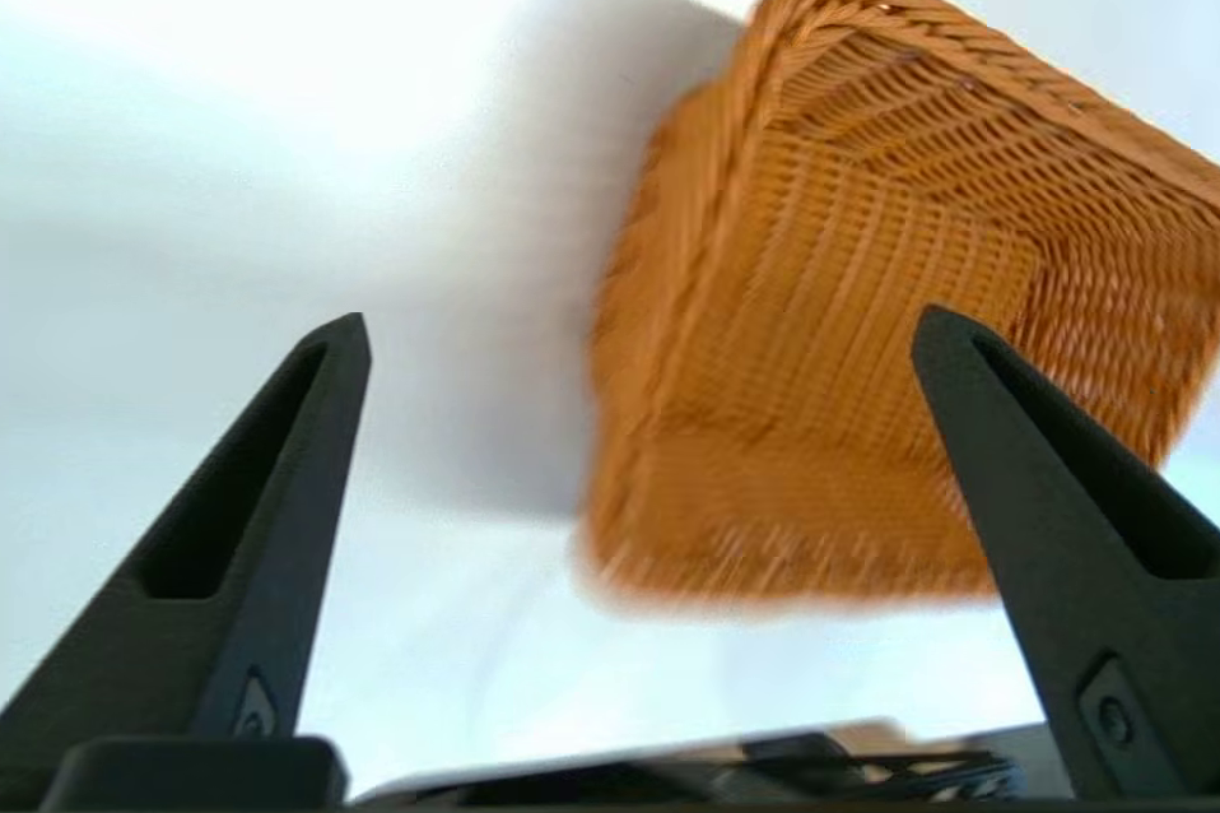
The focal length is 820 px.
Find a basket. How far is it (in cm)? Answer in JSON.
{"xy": [893, 170], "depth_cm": 33.5}
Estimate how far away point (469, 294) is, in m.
0.297
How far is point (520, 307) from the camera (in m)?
0.307
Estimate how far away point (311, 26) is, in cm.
24.5
